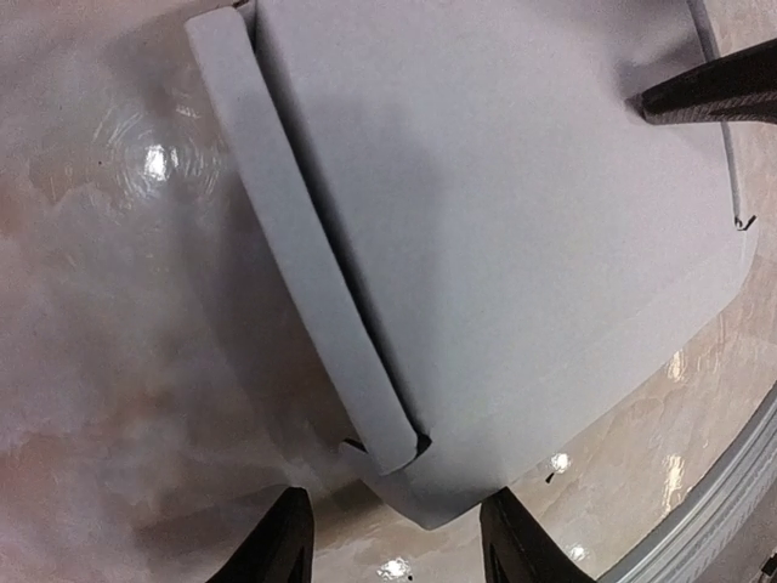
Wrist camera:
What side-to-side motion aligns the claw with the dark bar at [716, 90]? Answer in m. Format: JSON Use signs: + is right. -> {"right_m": 0.058}
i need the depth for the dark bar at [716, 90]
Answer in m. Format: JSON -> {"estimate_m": 0.056}
